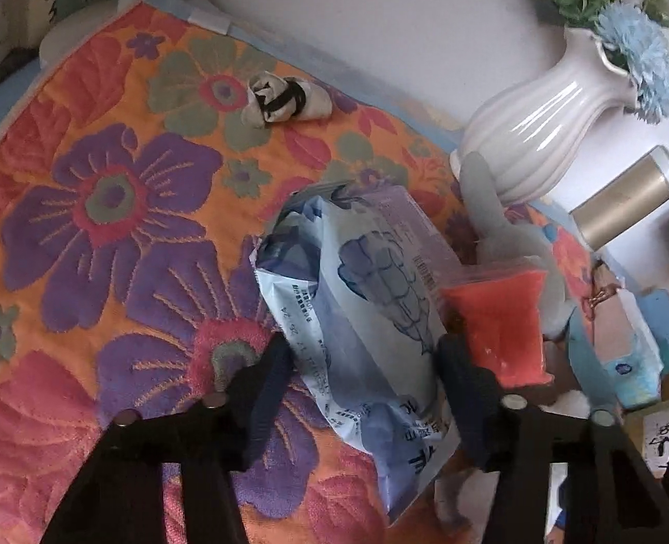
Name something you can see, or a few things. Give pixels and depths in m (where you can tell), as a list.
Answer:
- plastic pack (366,325): 0.098 m
- floral cloth (82,233)
- vase (537,133): 0.178 m

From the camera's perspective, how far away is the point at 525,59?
0.730 ft

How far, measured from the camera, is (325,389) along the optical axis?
0.108m

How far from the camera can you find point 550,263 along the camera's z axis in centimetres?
14.9

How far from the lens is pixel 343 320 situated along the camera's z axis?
98 mm

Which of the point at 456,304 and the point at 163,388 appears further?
the point at 456,304

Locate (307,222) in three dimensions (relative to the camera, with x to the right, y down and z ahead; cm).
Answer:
(-0.9, -1.6, 10.4)

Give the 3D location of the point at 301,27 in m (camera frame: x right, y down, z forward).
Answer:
(-0.038, -0.235, 0.241)

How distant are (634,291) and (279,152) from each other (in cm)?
75.9

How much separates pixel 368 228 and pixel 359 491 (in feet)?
0.353

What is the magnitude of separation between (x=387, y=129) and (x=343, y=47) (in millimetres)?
118

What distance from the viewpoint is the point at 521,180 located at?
0.204 meters

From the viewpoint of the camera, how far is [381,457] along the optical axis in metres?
0.092

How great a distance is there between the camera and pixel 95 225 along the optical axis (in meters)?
0.109

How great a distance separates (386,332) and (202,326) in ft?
0.230

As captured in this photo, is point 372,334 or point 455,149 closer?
point 372,334

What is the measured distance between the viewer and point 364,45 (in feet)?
0.828

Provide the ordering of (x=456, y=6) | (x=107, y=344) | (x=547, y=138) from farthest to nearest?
1. (x=456, y=6)
2. (x=547, y=138)
3. (x=107, y=344)
